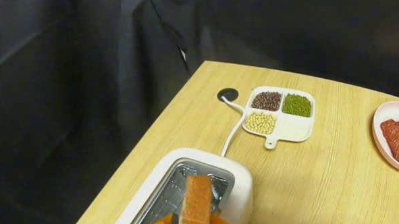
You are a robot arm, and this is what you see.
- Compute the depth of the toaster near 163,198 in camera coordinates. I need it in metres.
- 0.226m
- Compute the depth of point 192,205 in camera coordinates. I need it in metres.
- 0.121m
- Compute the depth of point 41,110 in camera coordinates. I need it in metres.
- 0.600m
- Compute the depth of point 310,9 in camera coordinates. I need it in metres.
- 0.498m
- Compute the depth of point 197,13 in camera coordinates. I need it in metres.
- 0.789m
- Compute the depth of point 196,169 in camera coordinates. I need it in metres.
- 0.248m
